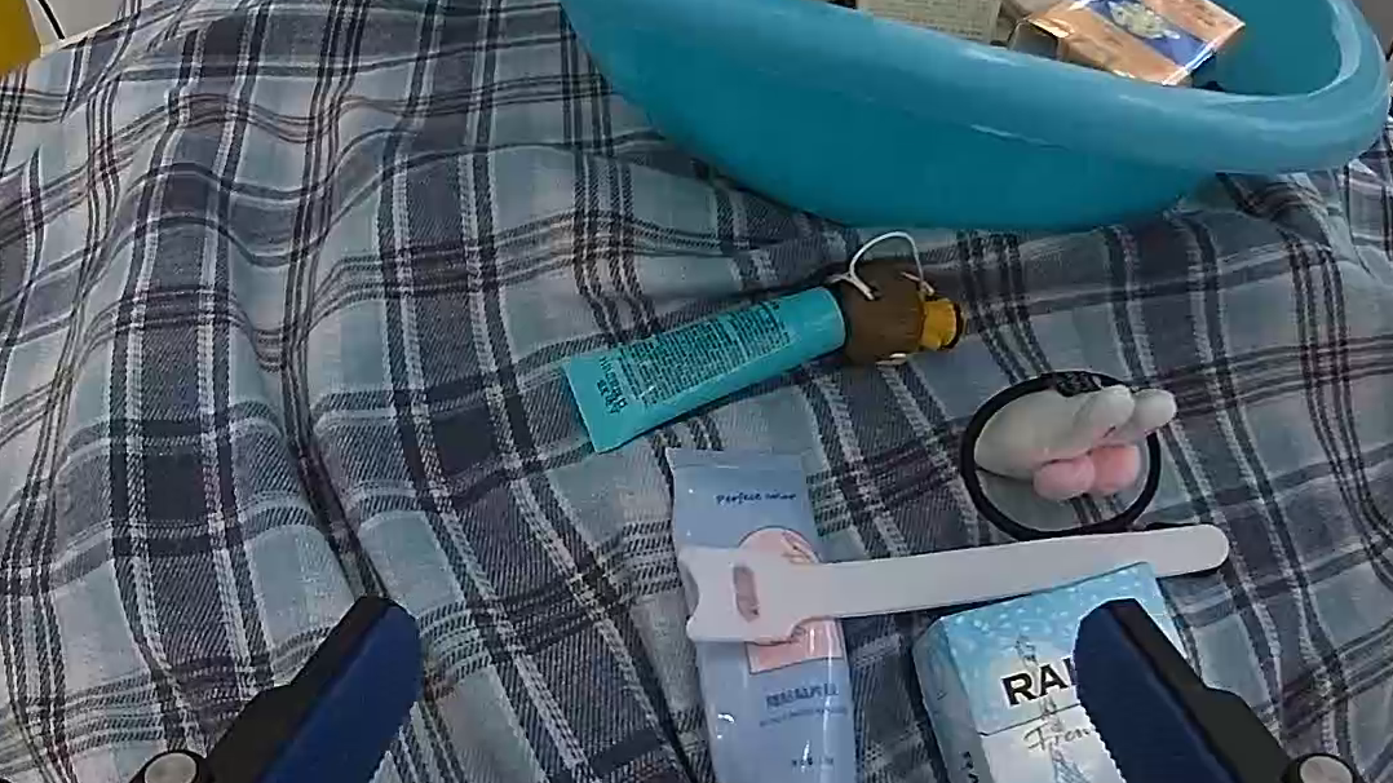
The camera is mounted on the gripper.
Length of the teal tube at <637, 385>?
7.1 centimeters.

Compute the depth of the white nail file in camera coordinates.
15.9 centimeters.

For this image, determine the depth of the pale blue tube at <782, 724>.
14.5 centimeters.

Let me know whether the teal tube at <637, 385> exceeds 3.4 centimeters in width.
No.

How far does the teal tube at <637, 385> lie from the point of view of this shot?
19.2 centimeters.

